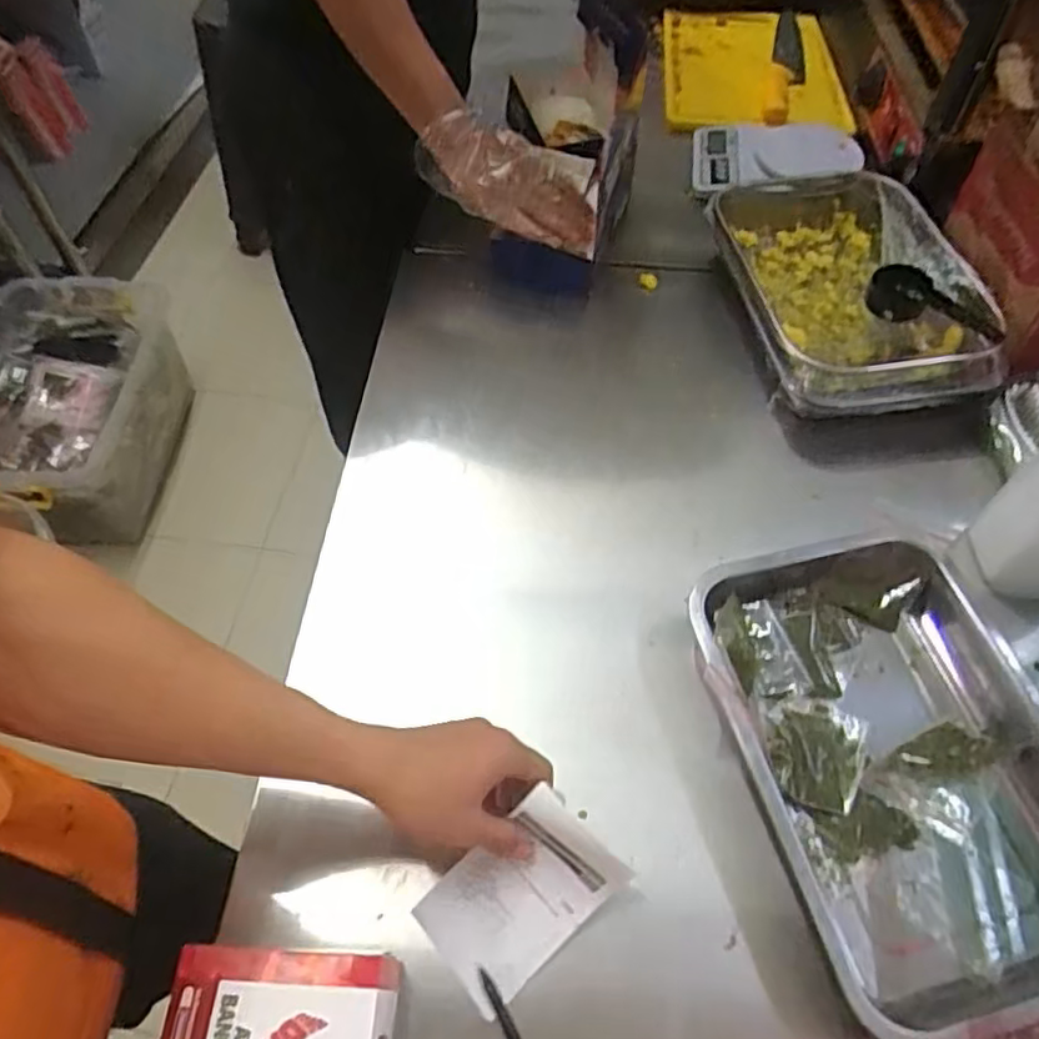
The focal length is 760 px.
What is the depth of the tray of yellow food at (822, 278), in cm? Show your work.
Edge pixels: (736, 296), (994, 296)
Real size ~ 26.4 cm
Apparent size = 994 - 736 = 258 px
Depth = focal length * real size / apparent size = 760 * 26.4 / 258 = 77.8 cm
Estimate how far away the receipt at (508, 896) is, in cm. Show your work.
Edge pixels: (448, 966), (588, 831)
Real size ~ 12.2 cm
Apparent size = sqrt((588 - 448)**2 + (966 - 831)**2) = 194 px
Depth = focal length * real size / apparent size = 760 * 12.2 / 194 = 47.8 cm
